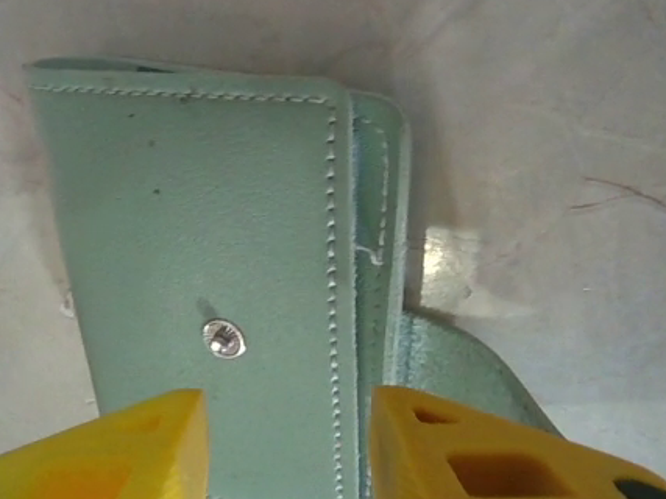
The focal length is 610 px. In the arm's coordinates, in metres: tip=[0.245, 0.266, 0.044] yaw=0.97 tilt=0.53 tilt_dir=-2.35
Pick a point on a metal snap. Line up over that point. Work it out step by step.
Metal snap: pixel (223, 337)
Going straight down, the gripper lands at: (342, 351)
Error right in the picture ~ -0.024 m
Error up in the picture ~ -0.003 m
Picture right, in the arm's axes = (cos(yaw), sin(yaw)) = (cos(0.97), sin(0.97)) = (0.565, 0.825)
Picture up, in the arm's axes = (-sin(yaw), cos(yaw)) = (-0.825, 0.565)
Move = error right * picture right + error up * picture up = -0.024 * (0.565, 0.825) + (-0.003) * (-0.825, 0.565) = (-0.011, -0.021) m
New position = tip + move = (0.245, 0.266) + (-0.011, -0.021) = (0.234, 0.245) m
Distance to move = sqrt((-0.011)**2 + (-0.021)**2) = 0.024 m
Already lined up (within 0.02 m)? 0.024 >= 0.02, so no
